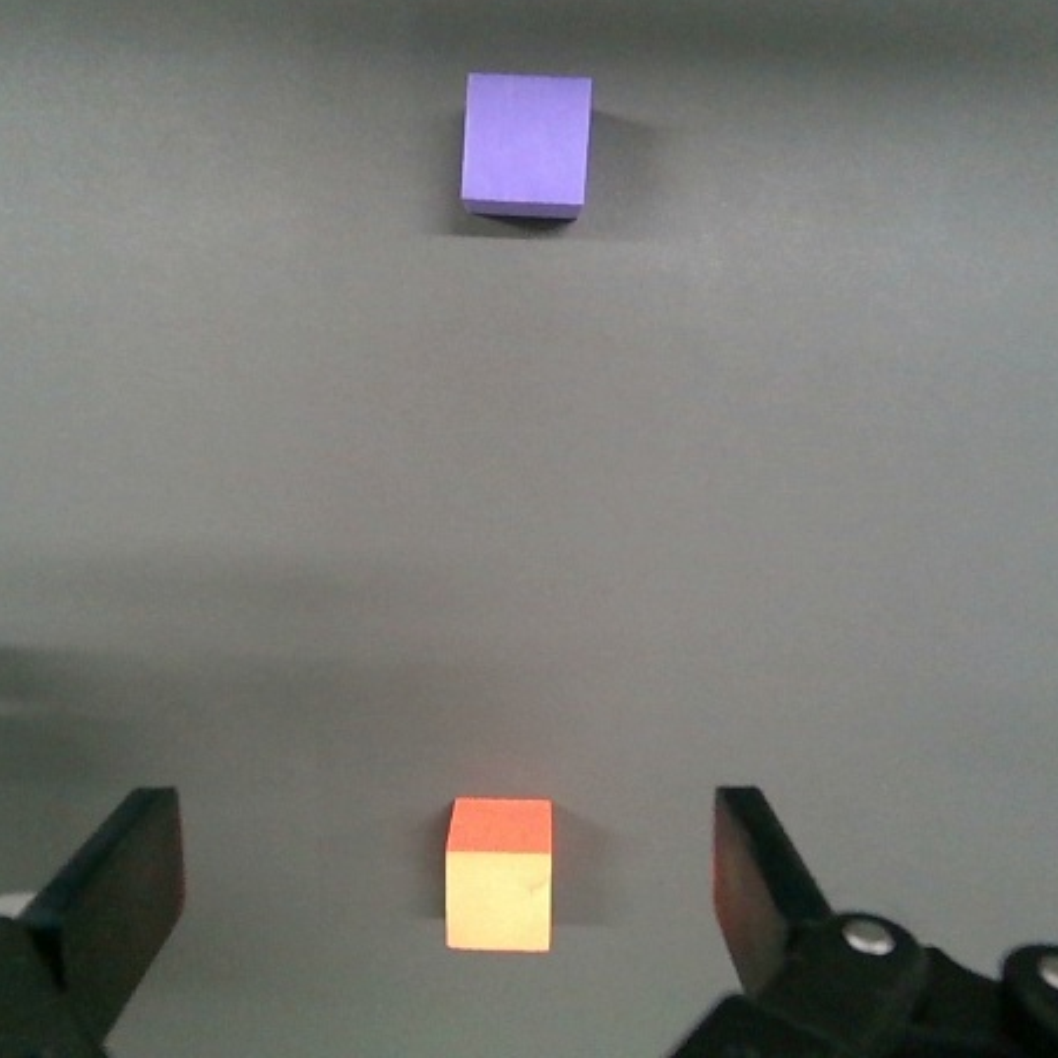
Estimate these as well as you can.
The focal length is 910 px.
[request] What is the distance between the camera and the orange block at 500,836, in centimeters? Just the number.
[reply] 53.0
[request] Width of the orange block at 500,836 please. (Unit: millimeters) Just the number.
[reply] 59
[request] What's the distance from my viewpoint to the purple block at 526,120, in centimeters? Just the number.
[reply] 44.3
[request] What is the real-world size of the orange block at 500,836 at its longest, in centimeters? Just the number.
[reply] 8.2
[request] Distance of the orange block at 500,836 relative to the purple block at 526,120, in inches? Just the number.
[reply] 15.4
